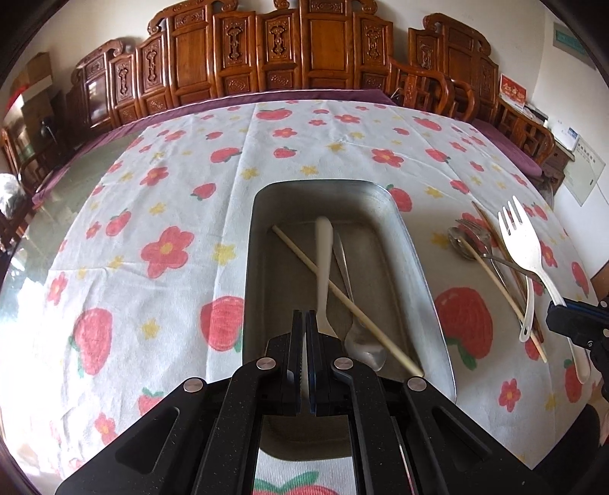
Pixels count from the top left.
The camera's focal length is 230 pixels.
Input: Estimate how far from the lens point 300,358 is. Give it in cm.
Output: 8.4 centimeters
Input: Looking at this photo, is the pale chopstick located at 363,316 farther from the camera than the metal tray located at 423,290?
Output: yes
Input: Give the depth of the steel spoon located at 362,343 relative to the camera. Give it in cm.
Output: 15.7 centimeters
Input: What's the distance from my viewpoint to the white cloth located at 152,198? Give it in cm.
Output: 28.0 centimeters
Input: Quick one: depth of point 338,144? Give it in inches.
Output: 13.9 inches
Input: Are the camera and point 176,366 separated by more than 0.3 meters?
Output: no
